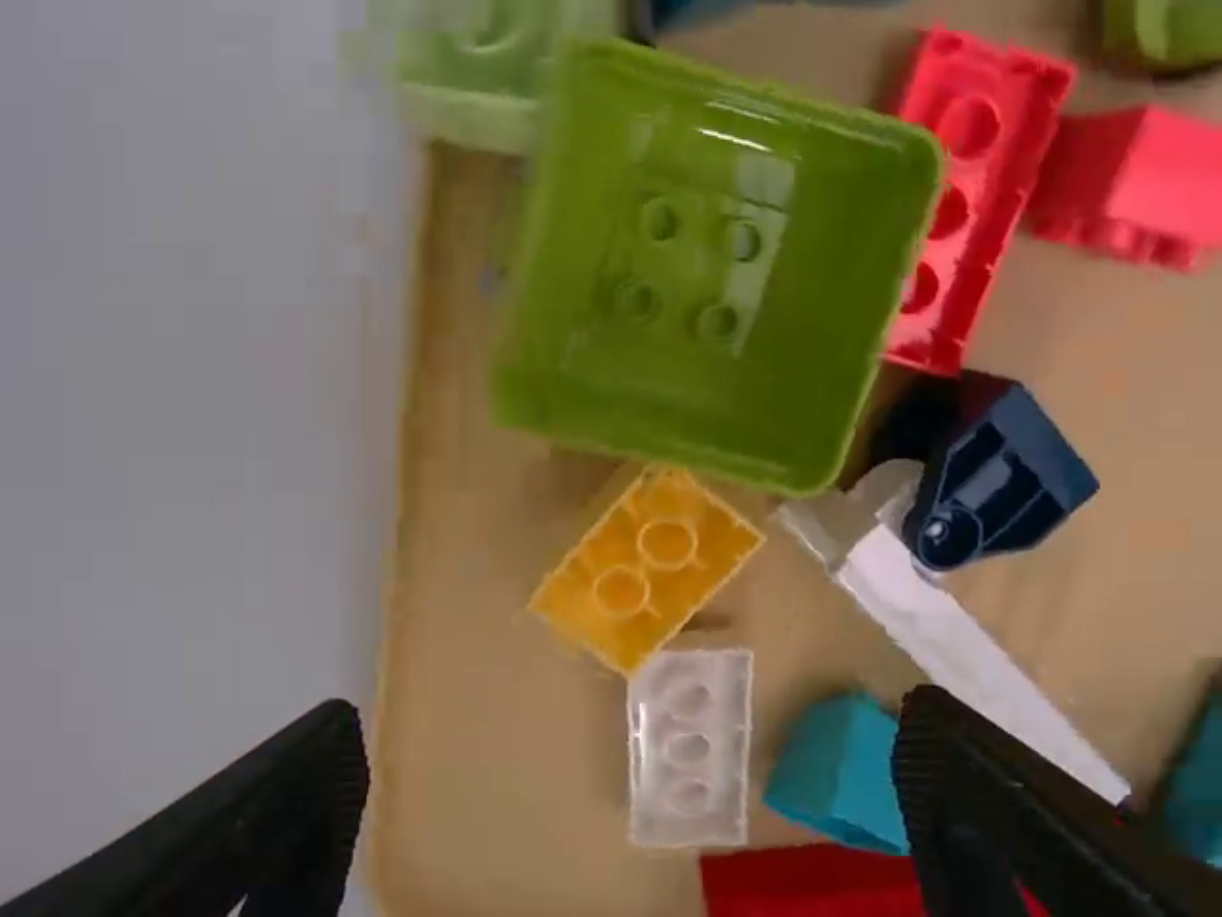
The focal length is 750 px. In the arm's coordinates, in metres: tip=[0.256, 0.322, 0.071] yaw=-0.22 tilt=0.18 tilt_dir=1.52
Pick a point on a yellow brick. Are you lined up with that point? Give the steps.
Yellow brick: at (652, 566)
Spot straight below the gripper: (639, 527)
Error right in the picture ≈ 0.003 m
Error up in the picture ≈ -0.009 m
Picture right, in the arm's axes = (cos(yaw), sin(yaw)) = (cos(-0.22), sin(-0.22)) = (0.976, -0.218)
Picture up, in the arm's axes = (-sin(yaw), cos(yaw)) = (0.218, 0.976)
Move = error right · picture right + error up · picture up = 0.003 · (0.976, -0.218) + (-0.009) · (0.218, 0.976) = (0.001, -0.009) m
Target = tip + move = (0.256, 0.322) + (0.001, -0.009) = (0.257, 0.313) m
Length of the move = √(0.001² + (-0.009)²) = 0.009 m
Lined up (within 0.02 m)? 0.009 < 0.02, so yes
